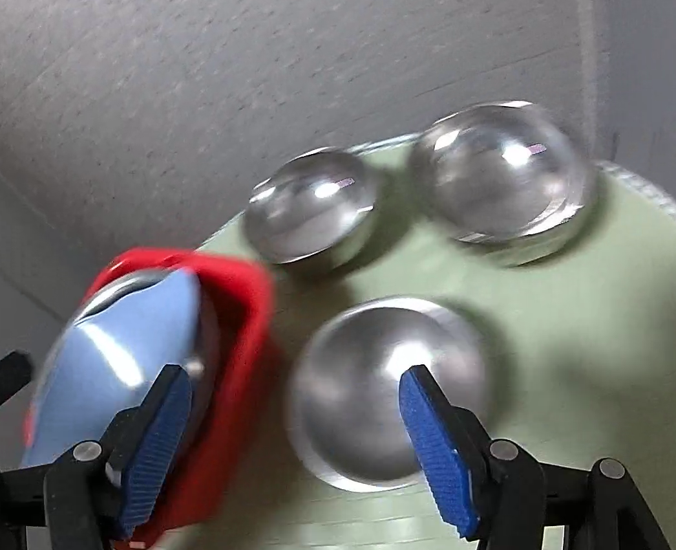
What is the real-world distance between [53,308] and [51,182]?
1.263 ft

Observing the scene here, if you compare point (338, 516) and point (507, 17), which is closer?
point (338, 516)

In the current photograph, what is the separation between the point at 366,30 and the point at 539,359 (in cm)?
90.3

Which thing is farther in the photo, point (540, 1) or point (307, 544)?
point (540, 1)

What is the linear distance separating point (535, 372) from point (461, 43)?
3.258ft

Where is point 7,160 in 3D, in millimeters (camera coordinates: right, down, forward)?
(-948, -341, 812)

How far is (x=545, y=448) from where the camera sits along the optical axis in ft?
0.641

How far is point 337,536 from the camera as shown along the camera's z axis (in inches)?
8.33

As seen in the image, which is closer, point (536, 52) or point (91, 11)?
point (91, 11)

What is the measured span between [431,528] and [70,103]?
1.108 meters

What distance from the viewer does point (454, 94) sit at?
1037mm

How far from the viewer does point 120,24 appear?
67.6 cm

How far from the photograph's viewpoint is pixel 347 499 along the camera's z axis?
0.740 feet

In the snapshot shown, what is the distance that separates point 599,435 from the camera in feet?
0.600

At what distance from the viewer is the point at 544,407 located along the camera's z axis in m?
0.209

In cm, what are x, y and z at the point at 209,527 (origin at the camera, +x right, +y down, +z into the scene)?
(-9.2, 19.2, 24.4)

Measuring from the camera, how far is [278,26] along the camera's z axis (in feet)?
2.605
